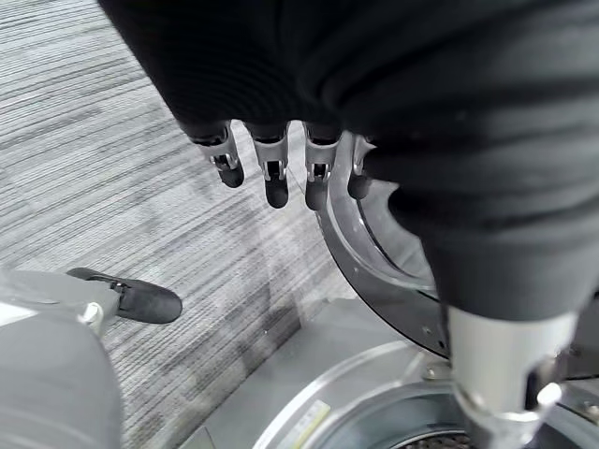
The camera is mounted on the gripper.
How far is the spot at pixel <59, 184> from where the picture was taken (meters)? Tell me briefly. Relative to the camera, the spot at pixel <59, 184> sits at a depth of 0.458 meters.
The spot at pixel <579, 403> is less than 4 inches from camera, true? no
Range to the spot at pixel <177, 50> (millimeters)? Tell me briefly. The distance between the lens and the spot at pixel <177, 50> is 64 millimeters.
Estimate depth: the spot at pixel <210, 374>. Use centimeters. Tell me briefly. In camera coordinates, the spot at pixel <210, 374> has a depth of 53.4 centimeters.
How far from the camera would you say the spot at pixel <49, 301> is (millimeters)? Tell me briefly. The spot at pixel <49, 301> lies at roughly 243 millimeters from the camera.
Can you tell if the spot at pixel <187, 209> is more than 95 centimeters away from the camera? no
